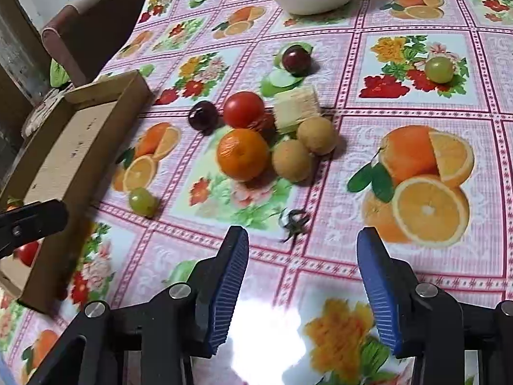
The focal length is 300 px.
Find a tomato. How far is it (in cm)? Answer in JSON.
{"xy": [243, 108], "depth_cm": 22.6}
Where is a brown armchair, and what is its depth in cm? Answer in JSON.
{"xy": [92, 25], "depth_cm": 107.4}
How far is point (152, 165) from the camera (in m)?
0.254
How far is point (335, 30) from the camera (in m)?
0.305
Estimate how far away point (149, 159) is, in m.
0.261
